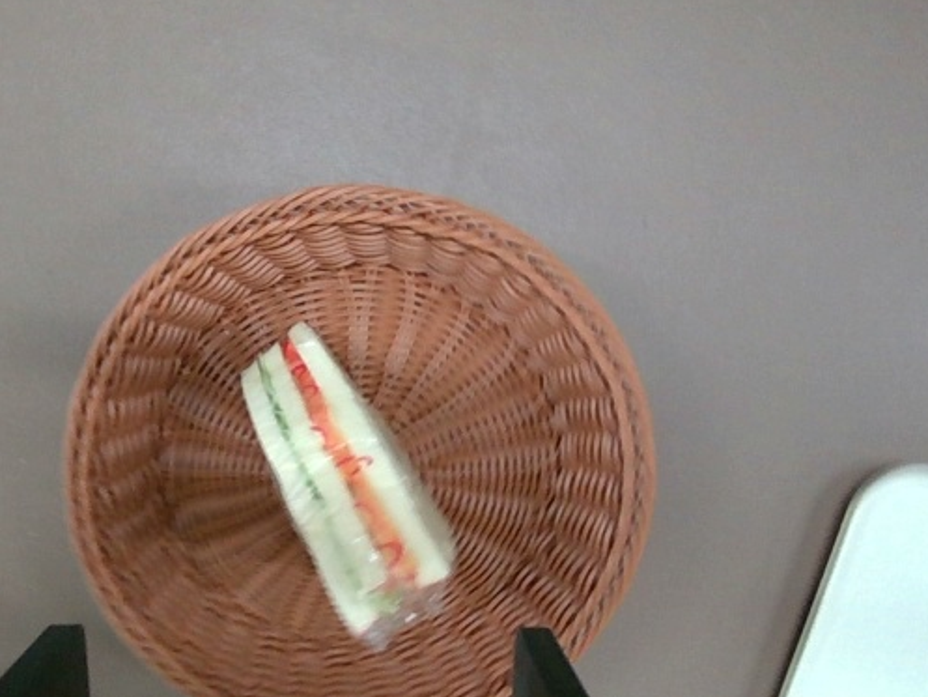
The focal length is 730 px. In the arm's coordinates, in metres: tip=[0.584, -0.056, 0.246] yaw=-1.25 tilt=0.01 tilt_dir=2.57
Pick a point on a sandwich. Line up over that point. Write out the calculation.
Sandwich: pixel (346, 481)
Where the gripper would land: (333, 463)
Gap right in the image: about 0.006 m
Gap up in the image: about -0.006 m
Image right, in the arm's axes = (cos(yaw), sin(yaw)) = (cos(-1.25), sin(-1.25)) = (0.315, -0.949)
Image up, in the arm's axes = (-sin(yaw), cos(yaw)) = (0.949, 0.315)
Move = gap right * image right + gap up * image up = 0.006 * (0.315, -0.949) + (-0.006) * (0.949, 0.315) = (-0.004, -0.008) m
Target = tip + move = (0.584, -0.056) + (-0.004, -0.008) = (0.580, -0.064) m
Length of the move = sqrt((-0.004)^2 + (-0.008)^2) = 0.009 m
Already lined up (within 0.02 m)? 0.009 < 0.02, so yes
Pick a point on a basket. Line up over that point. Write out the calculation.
Basket: pixel (542, 417)
Where the gripper would land: (333, 463)
Gap right in the image: about 0.111 m
Gap up in the image: about 0.004 m
Image right, in the arm's axes = (cos(yaw), sin(yaw)) = (cos(-1.25), sin(-1.25)) = (0.315, -0.949)
Image up, in the arm's axes = (-sin(yaw), cos(yaw)) = (0.949, 0.315)
Move = gap right * image right + gap up * image up = 0.111 * (0.315, -0.949) + 0.004 * (0.949, 0.315) = (0.039, -0.104) m
Target = tip + move = (0.584, -0.056) + (0.039, -0.104) = (0.623, -0.160) m
Length of the move = sqrt(0.039^2 + (-0.104)^2) = 0.111 m
Already lined up (within 0.02 m)? 0.111 >= 0.02, so no
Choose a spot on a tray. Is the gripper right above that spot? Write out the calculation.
Tray: pixel (878, 658)
Where the gripper would land: (333, 463)
Gap right in the image: about 0.323 m
Gap up in the image: about -0.151 m
Image right, in the arm's axes = (cos(yaw), sin(yaw)) = (cos(-1.25), sin(-1.25)) = (0.315, -0.949)
Image up, in the arm's axes = (-sin(yaw), cos(yaw)) = (0.949, 0.315)
Move = gap right * image right + gap up * image up = 0.323 * (0.315, -0.949) + (-0.151) * (0.949, 0.315) = (-0.042, -0.354) m
Target = tip + move = (0.584, -0.056) + (-0.042, -0.354) = (0.542, -0.410) m
Length of the move = sqrt((-0.042)^2 + (-0.354)^2) = 0.356 m
Lined up (within 0.02 m)? 0.356 >= 0.02, so no
